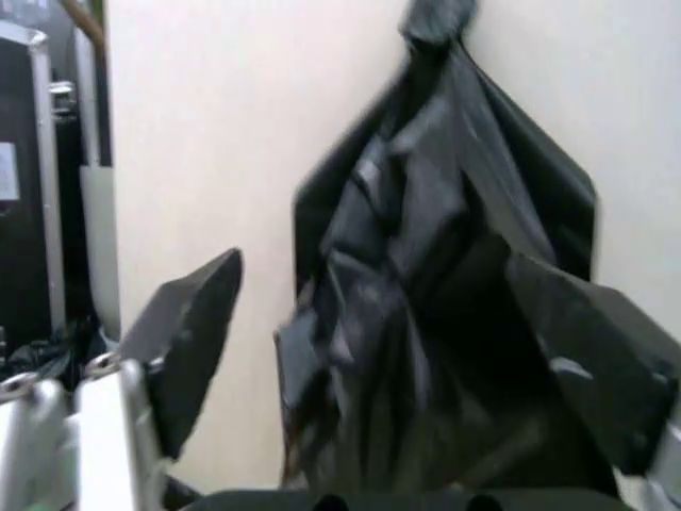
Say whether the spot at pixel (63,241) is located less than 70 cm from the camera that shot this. no
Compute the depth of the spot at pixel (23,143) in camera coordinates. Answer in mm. around 885 mm
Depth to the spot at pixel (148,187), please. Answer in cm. around 63.8 cm
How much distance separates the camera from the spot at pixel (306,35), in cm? around 45.5 cm
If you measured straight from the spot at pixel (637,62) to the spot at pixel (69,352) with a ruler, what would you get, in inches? around 47.9 in
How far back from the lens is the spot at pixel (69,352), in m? around 0.934 m
